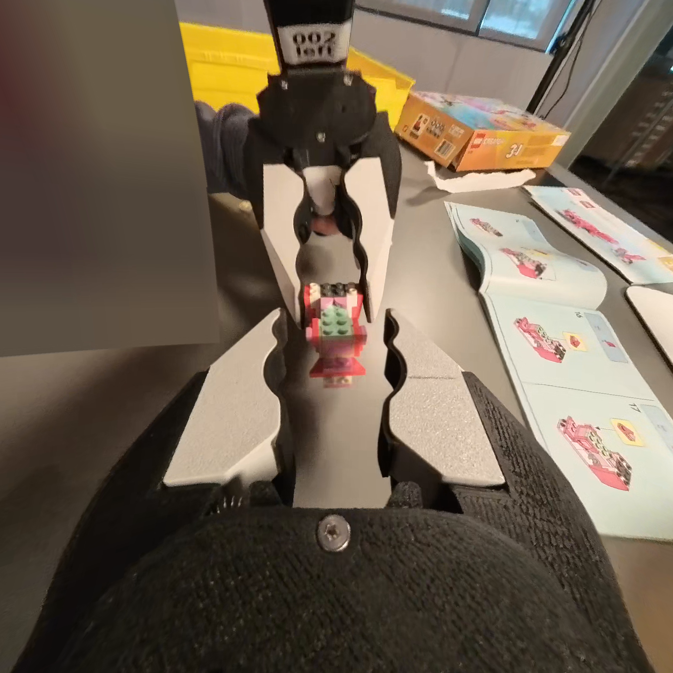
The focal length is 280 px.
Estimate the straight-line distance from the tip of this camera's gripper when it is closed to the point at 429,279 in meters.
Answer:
0.167

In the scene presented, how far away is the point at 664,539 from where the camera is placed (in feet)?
0.533

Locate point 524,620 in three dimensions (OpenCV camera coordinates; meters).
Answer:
(0.027, 0.041, 0.041)

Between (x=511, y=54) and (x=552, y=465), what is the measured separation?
3.760m

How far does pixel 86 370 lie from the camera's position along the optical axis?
0.573ft

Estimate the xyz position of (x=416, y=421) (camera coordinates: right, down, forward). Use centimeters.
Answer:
(2.1, 2.3, 7.5)

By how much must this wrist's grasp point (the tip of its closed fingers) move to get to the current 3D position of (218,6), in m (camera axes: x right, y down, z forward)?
(-0.810, -2.258, 1.792)

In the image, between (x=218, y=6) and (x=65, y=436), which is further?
(x=218, y=6)

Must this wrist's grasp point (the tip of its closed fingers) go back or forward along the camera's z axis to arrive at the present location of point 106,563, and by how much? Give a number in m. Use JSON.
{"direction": "back", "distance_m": 0.103}

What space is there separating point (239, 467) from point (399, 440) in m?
0.039

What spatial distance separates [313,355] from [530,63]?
3.819 metres

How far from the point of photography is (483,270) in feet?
0.904

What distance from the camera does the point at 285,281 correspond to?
172 mm

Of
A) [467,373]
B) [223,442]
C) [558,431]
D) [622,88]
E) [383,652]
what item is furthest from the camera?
[622,88]

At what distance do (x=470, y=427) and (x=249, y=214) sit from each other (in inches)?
12.20

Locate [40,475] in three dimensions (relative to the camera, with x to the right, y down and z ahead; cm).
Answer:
(-14.6, 6.8, 13.9)

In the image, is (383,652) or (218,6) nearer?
(383,652)

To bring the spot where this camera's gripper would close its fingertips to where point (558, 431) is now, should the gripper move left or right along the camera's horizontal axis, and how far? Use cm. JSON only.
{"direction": "right", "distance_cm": 15.5}

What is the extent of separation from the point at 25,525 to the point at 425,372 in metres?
0.187

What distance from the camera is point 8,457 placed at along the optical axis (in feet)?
0.464

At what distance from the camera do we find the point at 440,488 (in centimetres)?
6.3

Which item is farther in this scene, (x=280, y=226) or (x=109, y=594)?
(x=280, y=226)

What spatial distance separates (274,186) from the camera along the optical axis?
17.3cm

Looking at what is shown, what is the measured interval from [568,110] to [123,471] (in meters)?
3.852

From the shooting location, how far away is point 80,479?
0.140m

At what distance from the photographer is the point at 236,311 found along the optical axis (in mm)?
221

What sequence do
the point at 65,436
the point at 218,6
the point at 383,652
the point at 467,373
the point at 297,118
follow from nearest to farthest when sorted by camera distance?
the point at 383,652
the point at 467,373
the point at 65,436
the point at 297,118
the point at 218,6
